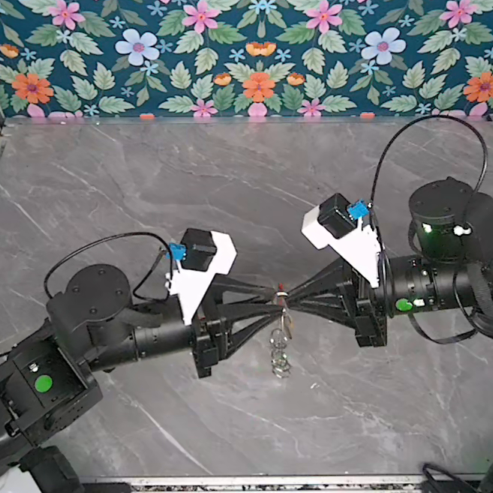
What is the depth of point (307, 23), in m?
1.080
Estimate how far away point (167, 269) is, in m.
0.522
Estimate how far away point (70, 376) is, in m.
0.515
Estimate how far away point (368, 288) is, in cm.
52.5
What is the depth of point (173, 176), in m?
1.137
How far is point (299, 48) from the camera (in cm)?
113.1
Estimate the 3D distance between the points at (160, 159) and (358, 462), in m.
0.668
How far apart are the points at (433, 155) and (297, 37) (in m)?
0.388
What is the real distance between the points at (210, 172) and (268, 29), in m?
0.312
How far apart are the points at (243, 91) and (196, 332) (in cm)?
76.3
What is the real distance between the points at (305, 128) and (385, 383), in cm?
56.0
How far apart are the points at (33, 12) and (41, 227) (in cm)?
41.3
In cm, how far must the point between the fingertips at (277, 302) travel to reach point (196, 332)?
11.0
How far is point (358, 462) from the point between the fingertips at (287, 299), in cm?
37.0
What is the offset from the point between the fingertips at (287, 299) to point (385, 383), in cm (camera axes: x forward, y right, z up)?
27.3, 18.5, -19.7
